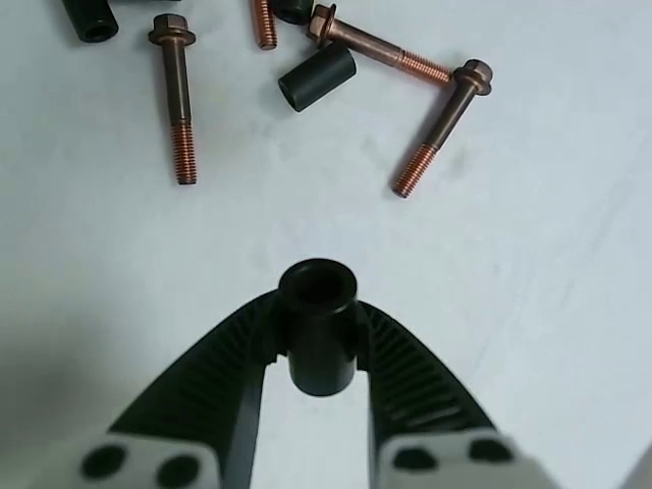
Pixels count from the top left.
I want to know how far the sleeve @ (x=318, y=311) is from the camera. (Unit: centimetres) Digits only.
11.5

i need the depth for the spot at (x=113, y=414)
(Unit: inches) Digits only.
8.6

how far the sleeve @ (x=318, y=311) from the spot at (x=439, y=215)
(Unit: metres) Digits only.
0.134

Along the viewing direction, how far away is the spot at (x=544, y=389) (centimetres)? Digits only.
24.5

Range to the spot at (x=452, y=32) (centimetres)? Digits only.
22.7

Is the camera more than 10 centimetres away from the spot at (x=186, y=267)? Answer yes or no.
Yes

